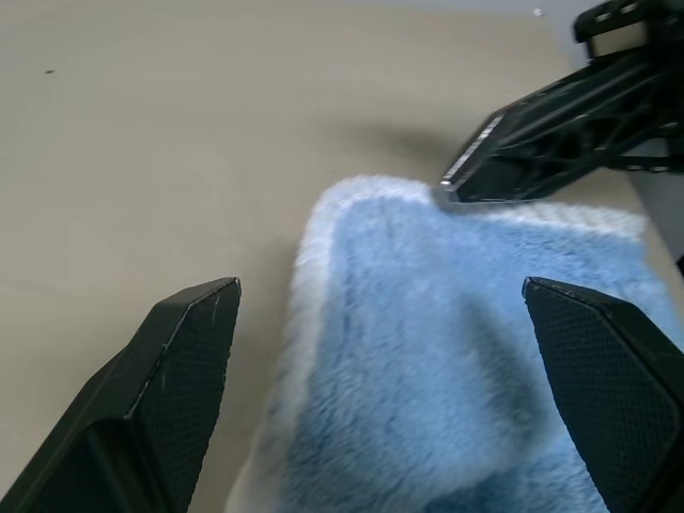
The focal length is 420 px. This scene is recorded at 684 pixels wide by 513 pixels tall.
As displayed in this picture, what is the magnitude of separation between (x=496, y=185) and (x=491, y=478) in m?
0.09

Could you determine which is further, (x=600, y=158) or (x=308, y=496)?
(x=600, y=158)

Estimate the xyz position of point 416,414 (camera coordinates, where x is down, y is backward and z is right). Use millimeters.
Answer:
(38, -103, 18)

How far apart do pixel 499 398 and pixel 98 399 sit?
92 millimetres

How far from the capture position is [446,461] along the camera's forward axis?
98mm

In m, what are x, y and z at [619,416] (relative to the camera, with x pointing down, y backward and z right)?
(0.026, -0.069, 0.046)

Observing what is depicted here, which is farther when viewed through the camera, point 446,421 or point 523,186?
point 523,186

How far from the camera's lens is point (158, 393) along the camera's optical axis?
0.06 m

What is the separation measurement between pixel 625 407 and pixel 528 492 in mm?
45

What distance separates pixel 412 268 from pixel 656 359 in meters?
0.08

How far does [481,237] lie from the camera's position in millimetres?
150

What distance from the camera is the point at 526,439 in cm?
10.5

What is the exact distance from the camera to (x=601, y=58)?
0.465ft

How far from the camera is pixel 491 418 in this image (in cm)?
10.6

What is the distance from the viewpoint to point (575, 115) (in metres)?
0.14

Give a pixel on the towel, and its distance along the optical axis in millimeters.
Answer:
(460,364), 113 millimeters

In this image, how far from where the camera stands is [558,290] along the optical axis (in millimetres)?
92

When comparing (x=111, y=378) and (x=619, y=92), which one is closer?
(x=111, y=378)
